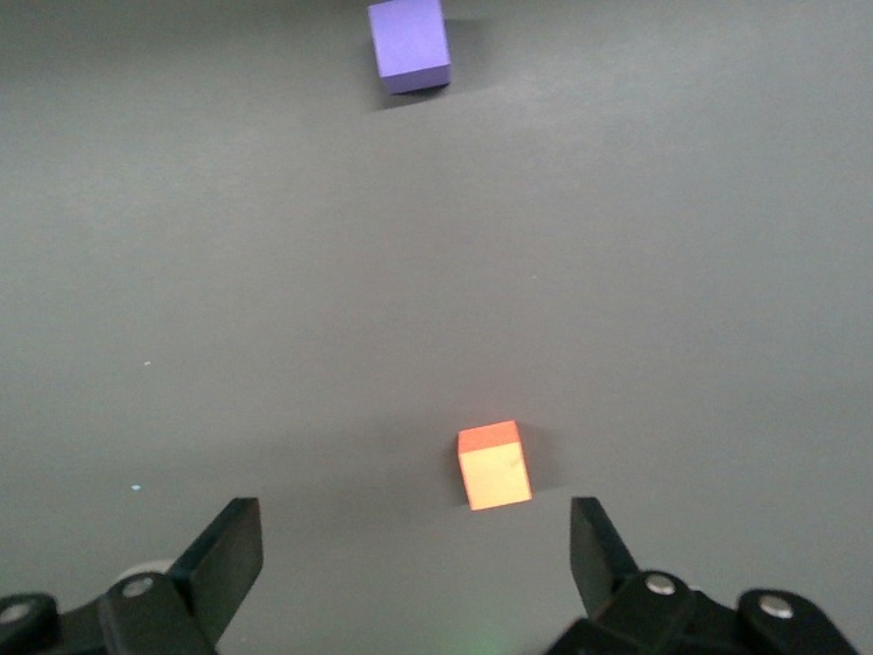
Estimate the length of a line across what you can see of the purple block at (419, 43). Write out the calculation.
Physical size ≈ 6.3 cm
Opposite edges: (375, 51), (446, 39)
Apparent size = sqrt((446 - 375)^2 + (51 - 39)^2) = 72 px
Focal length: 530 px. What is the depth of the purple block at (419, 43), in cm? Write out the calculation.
Distance = focal length * physical size / apparent size = 530 * 6.3 / 72 = 46.4 cm
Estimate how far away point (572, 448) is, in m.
0.575
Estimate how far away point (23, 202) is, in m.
0.554
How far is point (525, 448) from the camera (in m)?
0.577
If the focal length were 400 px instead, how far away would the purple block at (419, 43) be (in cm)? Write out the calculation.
Distance = focal length * physical size / apparent size = 400 * 6.3 / 72 = 35.0 cm
